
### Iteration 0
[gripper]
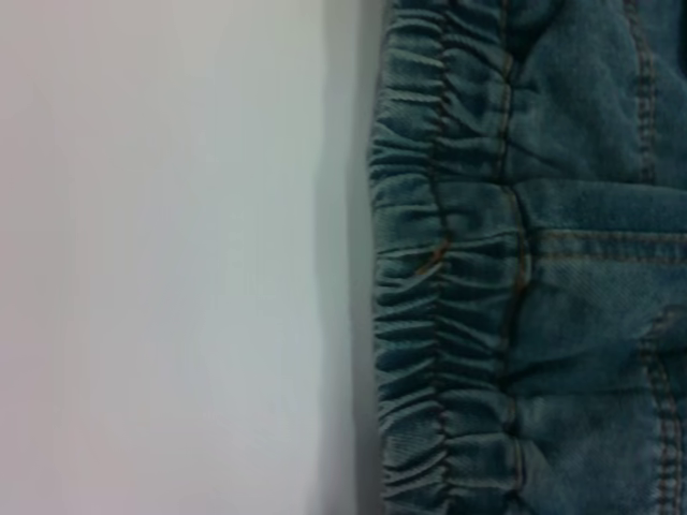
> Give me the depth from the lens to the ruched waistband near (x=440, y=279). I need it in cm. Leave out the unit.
19.4
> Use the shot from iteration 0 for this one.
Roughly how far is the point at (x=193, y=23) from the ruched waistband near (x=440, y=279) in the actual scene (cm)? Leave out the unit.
10.0

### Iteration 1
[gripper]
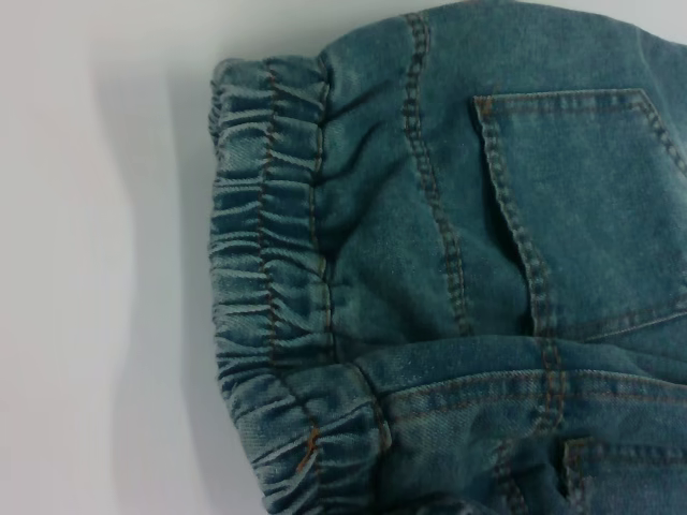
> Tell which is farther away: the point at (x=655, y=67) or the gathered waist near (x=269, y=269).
point at (x=655, y=67)
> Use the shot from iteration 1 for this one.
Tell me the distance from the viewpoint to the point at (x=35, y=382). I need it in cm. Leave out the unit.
19.4
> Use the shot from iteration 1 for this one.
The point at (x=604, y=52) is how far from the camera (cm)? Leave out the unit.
33.7
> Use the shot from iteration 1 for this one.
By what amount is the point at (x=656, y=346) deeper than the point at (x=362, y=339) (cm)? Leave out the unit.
6.7
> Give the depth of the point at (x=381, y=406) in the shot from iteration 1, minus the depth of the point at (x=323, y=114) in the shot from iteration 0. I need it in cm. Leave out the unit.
3.1
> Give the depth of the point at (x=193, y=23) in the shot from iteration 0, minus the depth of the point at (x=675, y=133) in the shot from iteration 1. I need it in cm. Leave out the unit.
-17.0
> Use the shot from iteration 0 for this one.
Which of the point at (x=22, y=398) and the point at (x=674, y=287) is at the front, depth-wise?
point at (x=22, y=398)
